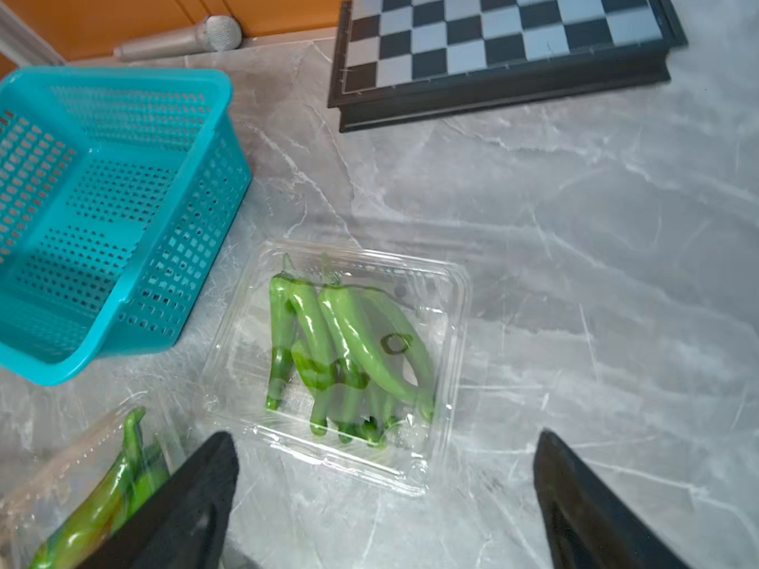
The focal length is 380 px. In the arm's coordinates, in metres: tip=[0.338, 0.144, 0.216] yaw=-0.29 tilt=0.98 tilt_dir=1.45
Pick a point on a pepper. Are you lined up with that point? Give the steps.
Pepper: pixel (350, 316)
Spot straight below the gripper: (450, 457)
Error right in the picture ≈ -0.057 m
Error up in the picture ≈ 0.079 m
Picture right, in the arm's axes = (cos(yaw), sin(yaw)) = (cos(-0.29), sin(-0.29)) = (0.958, -0.286)
Picture up, in the arm's axes = (-sin(yaw), cos(yaw)) = (0.286, 0.958)
Move = error right · picture right + error up · picture up = -0.057 · (0.958, -0.286) + 0.079 · (0.286, 0.958) = (-0.032, 0.092) m
Target = tip + move = (0.338, 0.144) + (-0.032, 0.092) = (0.306, 0.236) m
Distance to move = √((-0.032)² + 0.092²) = 0.097 m
Lined up (within 0.02 m)? 0.097 ≥ 0.02, so no
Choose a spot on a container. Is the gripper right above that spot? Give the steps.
Container: pixel (428, 285)
Spot straight below the gripper: (450, 457)
Error right in the picture ≈ -0.009 m
Error up in the picture ≈ 0.120 m
Picture right, in the arm's axes = (cos(yaw), sin(yaw)) = (cos(-0.29), sin(-0.29)) = (0.958, -0.286)
Picture up, in the arm's axes = (-sin(yaw), cos(yaw)) = (0.286, 0.958)
Move = error right · picture right + error up · picture up = -0.009 · (0.958, -0.286) + 0.120 · (0.286, 0.958) = (0.026, 0.118) m
Target = tip + move = (0.338, 0.144) + (0.026, 0.118) = (0.364, 0.262) m
Distance to move = √(0.026² + 0.118²) = 0.121 m
Lined up (within 0.02 m)? 0.121 ≥ 0.02, so no
